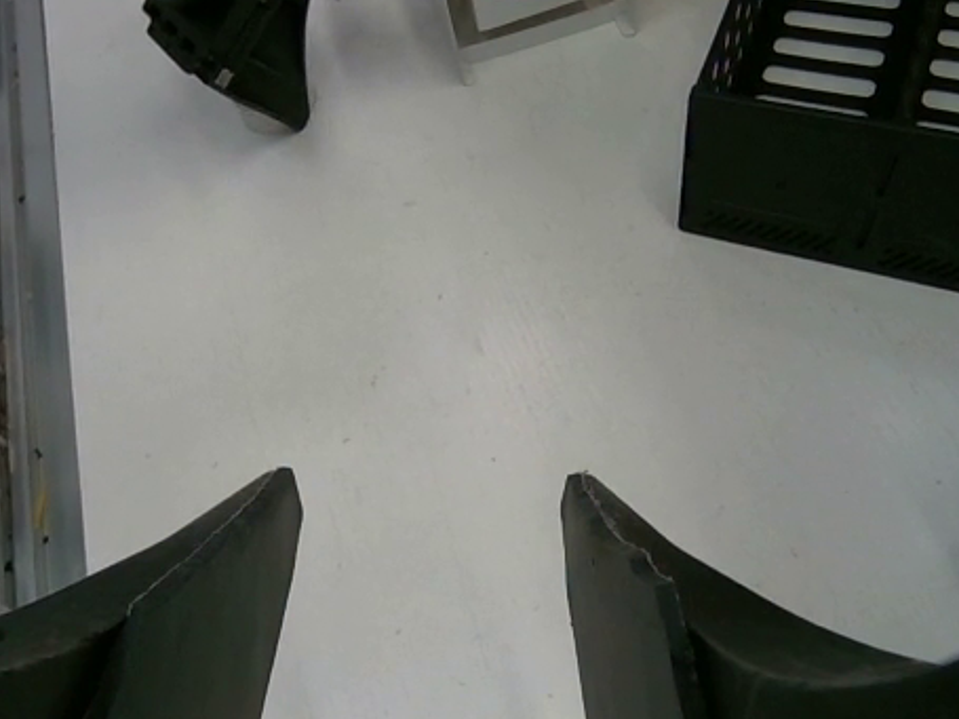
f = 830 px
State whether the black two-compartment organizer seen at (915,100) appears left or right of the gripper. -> Right.
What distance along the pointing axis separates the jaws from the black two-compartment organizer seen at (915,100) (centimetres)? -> 31.3 cm along the approach axis.
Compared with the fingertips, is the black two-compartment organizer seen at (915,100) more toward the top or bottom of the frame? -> The black two-compartment organizer seen at (915,100) is closer to the top edge than the fingertips.
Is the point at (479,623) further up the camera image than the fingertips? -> No.
